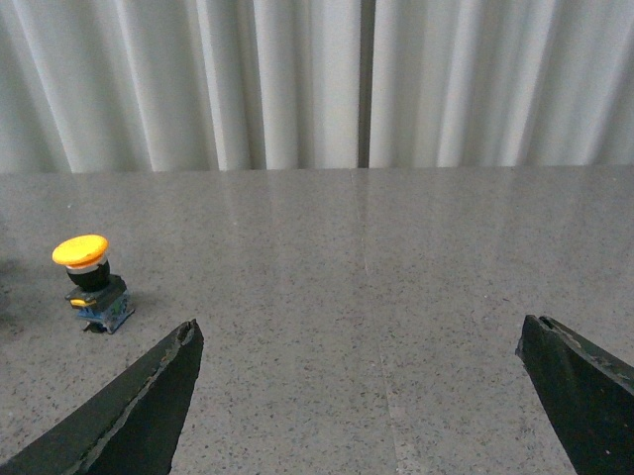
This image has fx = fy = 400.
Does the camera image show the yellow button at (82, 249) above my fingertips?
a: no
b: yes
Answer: b
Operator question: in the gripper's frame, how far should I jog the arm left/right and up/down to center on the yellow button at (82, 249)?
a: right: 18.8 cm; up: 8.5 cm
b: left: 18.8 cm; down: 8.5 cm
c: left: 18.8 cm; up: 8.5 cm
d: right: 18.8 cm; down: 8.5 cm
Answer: b
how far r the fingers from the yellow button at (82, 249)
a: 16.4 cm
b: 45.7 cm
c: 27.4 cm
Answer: c
